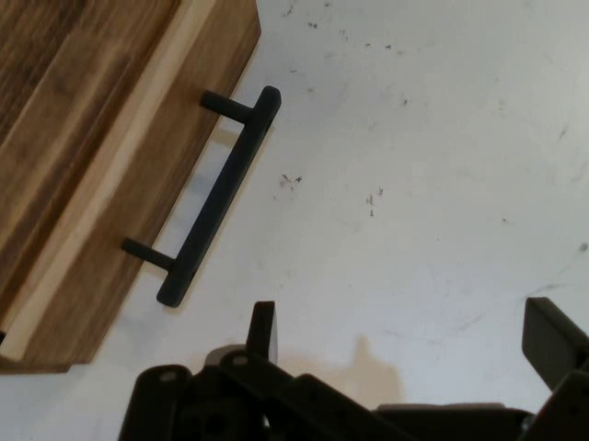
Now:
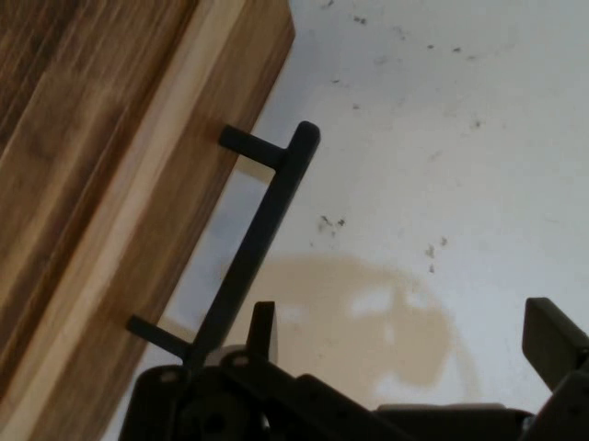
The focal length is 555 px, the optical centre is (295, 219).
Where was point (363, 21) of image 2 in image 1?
[315, 26]
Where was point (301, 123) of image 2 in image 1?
[265, 87]
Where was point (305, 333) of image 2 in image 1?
[268, 268]
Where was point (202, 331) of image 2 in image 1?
[184, 245]
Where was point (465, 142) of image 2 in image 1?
[395, 116]
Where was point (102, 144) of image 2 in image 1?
[112, 85]
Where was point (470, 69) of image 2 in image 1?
[399, 61]
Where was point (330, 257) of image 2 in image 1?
[290, 207]
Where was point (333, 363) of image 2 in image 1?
[292, 290]
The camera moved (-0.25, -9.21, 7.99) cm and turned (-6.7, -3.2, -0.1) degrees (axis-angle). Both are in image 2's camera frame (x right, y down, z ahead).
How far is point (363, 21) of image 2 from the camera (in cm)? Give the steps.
Match in image 1: (315, 26)
Lens distortion: small
Without the rotation = (315, 26) rotated by (6.7, 3.2, 0.1) degrees = (348, -51)
Disparity in y = -51 - 21 = -72 px
Pixels from centre = -51 - 219 = -270 px
Depth = (focal length * move down - pixels from centre * move ahead) / disparity = (555 * (-9.21) - (-270) * 7.99) / (-72) = (-5111.55 - (-2157.3)) / (-72) = -2954.25 / (-72) = 41.0 cm
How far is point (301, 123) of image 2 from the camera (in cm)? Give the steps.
Match in image 1: (265, 87)
Lens distortion: small
Without the rotation = (265, 87) rotated by (6.7, 3.2, 0.1) degrees = (296, 16)
Disparity in y = 16 - 123 = -107 px
Pixels from centre = 16 - 219 = -203 px
Depth = (focal length * move down - pixels from centre * move ahead) / disparity = (555 * (-9.21) - (-203) * 7.99) / (-107) = (-5111.55 - (-1621.97)) / (-107) = -3489.58 / (-107) = 32.6 cm
